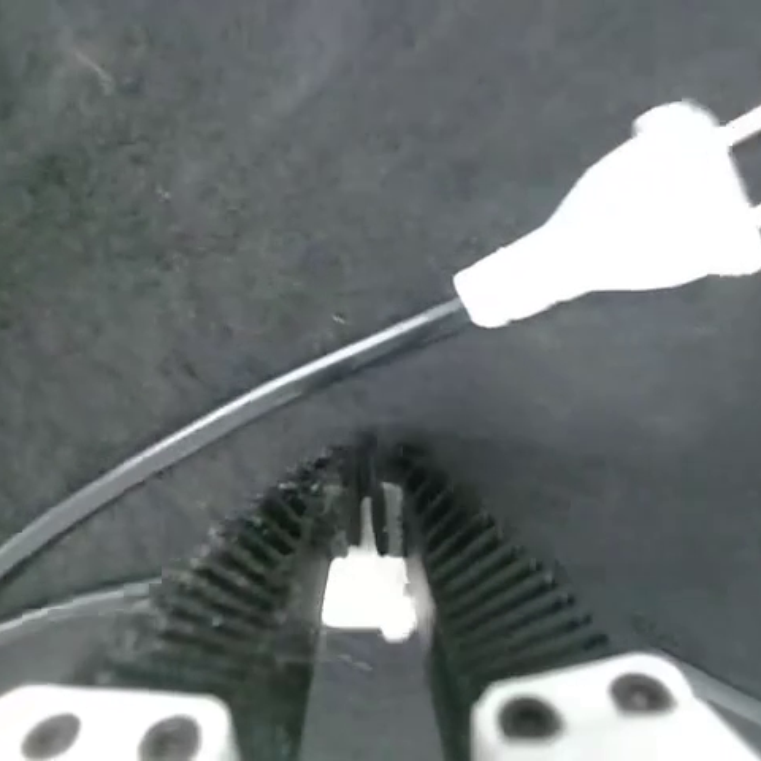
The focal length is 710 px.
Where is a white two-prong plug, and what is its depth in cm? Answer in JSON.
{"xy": [658, 214], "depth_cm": 11.4}
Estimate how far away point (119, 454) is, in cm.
13.6
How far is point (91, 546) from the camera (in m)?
0.145
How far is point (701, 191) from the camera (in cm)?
11.2
